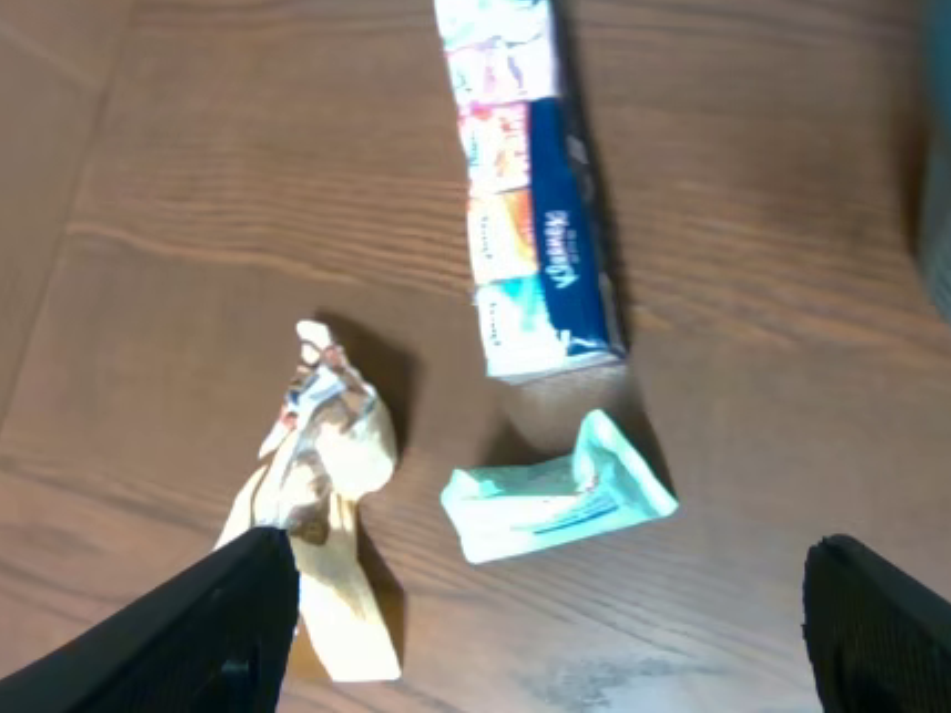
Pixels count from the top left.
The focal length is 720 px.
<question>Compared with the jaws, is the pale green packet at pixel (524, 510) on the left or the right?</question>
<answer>Left</answer>
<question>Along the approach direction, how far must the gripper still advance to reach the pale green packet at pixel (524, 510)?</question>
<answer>Around 232 millimeters</answer>
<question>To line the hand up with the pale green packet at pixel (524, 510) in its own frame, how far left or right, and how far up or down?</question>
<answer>14 millimeters to the left, 194 millimeters down</answer>
